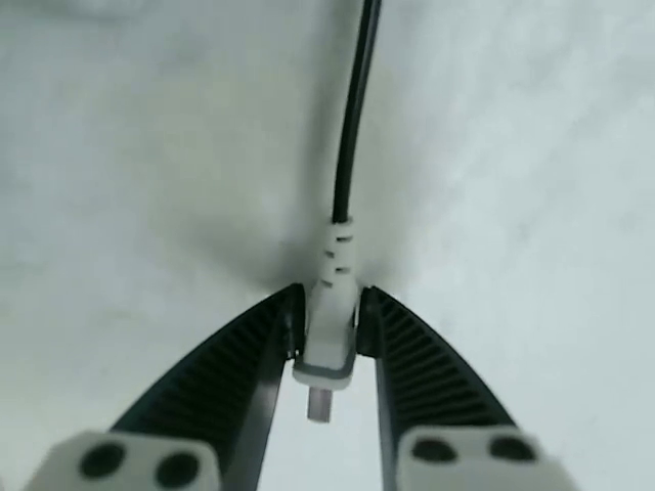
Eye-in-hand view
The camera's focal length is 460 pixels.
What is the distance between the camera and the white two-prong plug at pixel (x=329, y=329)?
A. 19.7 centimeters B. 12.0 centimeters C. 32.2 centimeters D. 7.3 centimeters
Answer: B. 12.0 centimeters
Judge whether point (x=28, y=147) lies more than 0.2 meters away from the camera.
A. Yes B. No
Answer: B. No
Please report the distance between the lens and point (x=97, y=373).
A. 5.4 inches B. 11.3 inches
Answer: A. 5.4 inches
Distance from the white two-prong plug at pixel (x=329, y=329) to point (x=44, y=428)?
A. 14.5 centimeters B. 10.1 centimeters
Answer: B. 10.1 centimeters
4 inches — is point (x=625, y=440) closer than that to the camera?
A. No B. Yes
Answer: A. No
